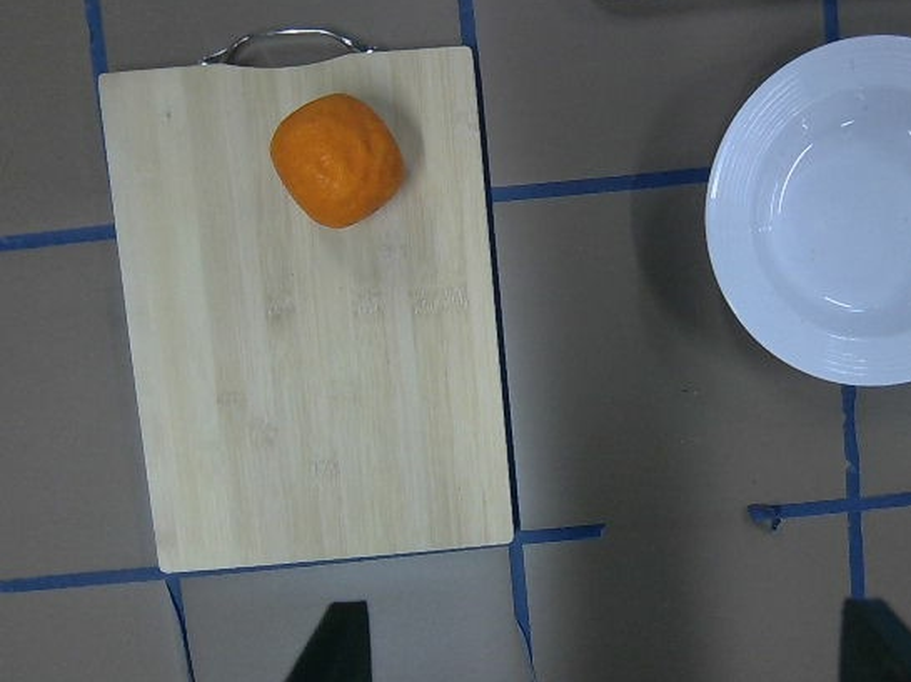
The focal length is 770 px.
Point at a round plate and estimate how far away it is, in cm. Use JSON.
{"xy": [876, 205], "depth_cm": 52.1}
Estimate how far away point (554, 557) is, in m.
0.543
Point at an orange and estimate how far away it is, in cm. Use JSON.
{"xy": [336, 155], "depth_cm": 43.1}
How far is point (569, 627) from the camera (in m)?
0.549
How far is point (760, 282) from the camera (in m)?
0.502
